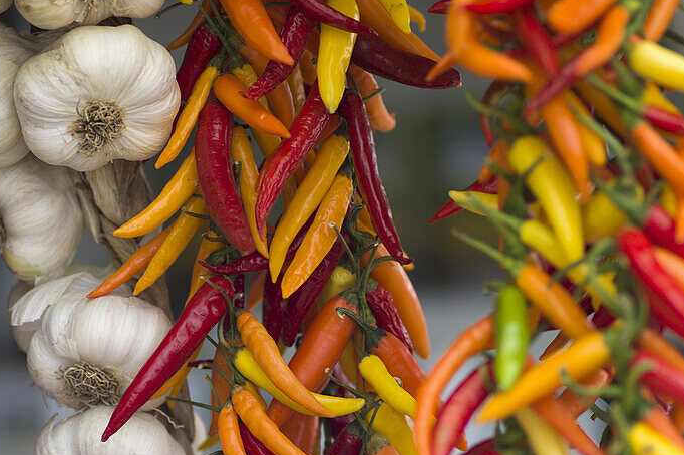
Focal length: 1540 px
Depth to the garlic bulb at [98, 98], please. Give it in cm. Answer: ~55.6 cm
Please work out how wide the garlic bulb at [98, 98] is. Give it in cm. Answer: ~5.7 cm
